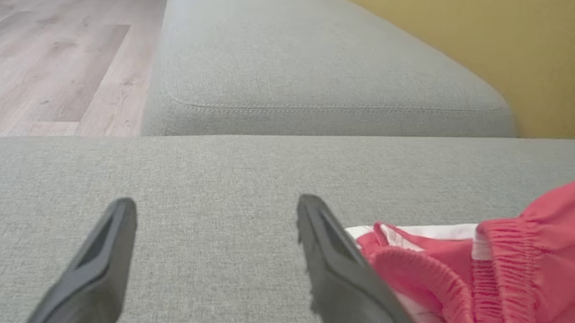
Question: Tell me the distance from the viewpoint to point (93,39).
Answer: Roughly 1.879 meters.

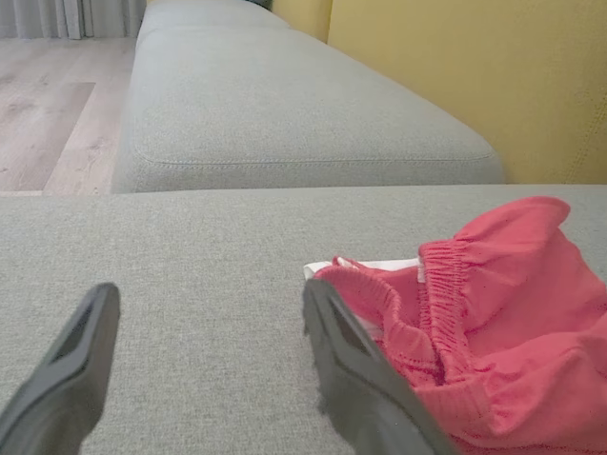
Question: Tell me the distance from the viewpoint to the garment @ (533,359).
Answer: Roughly 0.204 meters.

